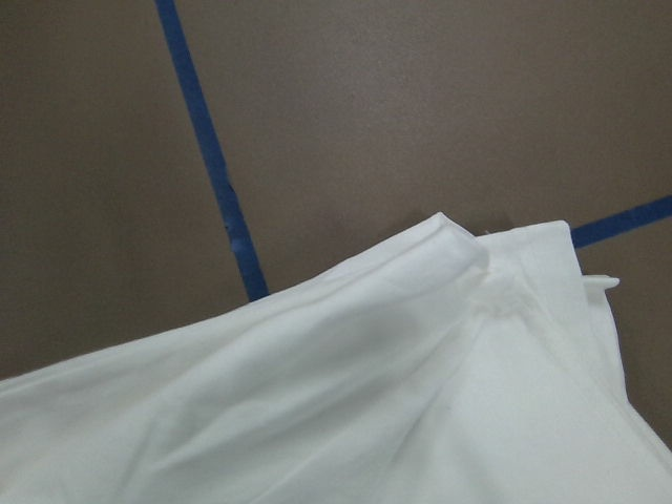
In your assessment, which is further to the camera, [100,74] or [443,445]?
[100,74]

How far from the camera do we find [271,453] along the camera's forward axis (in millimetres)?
200

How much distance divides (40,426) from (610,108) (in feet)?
1.015

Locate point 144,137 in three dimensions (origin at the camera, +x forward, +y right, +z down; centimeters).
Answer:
(24.8, -9.8, -5.8)

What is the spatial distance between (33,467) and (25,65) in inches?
7.97

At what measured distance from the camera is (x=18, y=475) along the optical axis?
199 millimetres

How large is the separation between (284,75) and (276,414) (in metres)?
0.170

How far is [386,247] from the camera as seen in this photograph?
0.227 m

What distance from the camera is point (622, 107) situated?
250 millimetres

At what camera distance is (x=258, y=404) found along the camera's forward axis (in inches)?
7.88

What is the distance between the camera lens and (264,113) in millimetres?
250

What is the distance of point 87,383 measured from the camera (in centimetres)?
20.9

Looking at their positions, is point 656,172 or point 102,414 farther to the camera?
point 656,172

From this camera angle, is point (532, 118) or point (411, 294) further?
point (532, 118)

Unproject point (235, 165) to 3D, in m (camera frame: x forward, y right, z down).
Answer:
(0.243, -0.051, -0.043)

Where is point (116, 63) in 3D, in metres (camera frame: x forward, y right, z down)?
(0.259, -0.118, -0.100)

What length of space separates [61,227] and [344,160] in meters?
0.141

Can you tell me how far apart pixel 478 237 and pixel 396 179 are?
0.049 meters

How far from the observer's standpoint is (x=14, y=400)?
0.208 m

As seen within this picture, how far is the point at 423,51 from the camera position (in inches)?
10.18

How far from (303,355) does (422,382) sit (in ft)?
0.173
